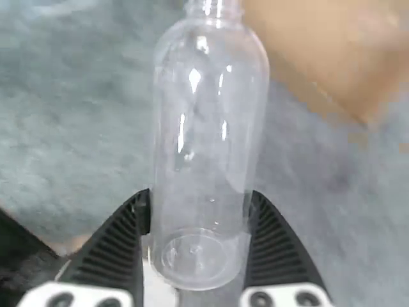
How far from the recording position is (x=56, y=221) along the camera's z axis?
0.23 metres

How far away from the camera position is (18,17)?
0.21m

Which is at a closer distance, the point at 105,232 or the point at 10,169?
the point at 105,232

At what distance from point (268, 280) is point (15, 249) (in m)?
0.21

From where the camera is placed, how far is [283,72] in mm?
230

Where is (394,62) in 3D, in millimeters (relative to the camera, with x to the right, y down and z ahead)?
(149, -74, 234)

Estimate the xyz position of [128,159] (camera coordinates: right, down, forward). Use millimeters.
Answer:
(-65, 5, 230)

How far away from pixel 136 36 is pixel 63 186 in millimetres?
129

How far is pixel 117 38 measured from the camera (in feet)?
0.70

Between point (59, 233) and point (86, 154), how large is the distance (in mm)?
69

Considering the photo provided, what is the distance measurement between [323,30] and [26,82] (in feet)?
0.76

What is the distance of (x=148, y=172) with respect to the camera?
9.16 inches

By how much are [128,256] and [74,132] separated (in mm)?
158

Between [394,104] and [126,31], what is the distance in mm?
223

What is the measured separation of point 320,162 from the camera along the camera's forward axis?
0.24 m

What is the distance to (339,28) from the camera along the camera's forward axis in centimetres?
23.0

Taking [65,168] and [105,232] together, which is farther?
[65,168]

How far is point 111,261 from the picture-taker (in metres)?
0.09

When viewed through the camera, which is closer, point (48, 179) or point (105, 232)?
point (105, 232)

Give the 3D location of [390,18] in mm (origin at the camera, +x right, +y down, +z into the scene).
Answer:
(145, -109, 232)

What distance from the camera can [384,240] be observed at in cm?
26.1
